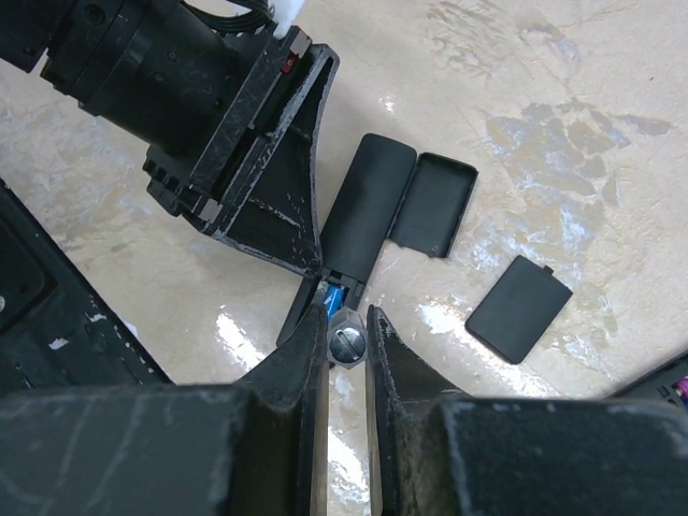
Check whether the distance from the camera to point 217,60 exceeds 30 centimetres. -> Nope
Between point 171,67 and point 173,347, which is at greater depth? -> Point 173,347, I'd say.
What is the distance between the camera and point 567,369? -> Point 567,369 sits about 24.0 centimetres away.
How far off is point 386,186 from whoever took this picture? -> Somewhere near 27.0 centimetres.
depth of point 578,196 -> About 26.5 centimetres.
How far does the camera sit from point 260,324? -> About 26.5 centimetres.
